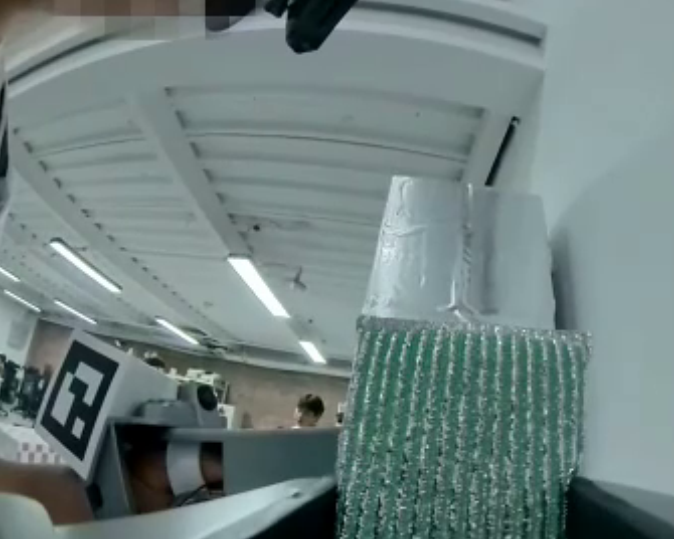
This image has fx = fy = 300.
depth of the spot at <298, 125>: 1740 millimeters.
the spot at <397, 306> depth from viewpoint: 514 millimeters.
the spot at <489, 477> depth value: 76 millimeters.
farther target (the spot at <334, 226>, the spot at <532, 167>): The spot at <334, 226>.
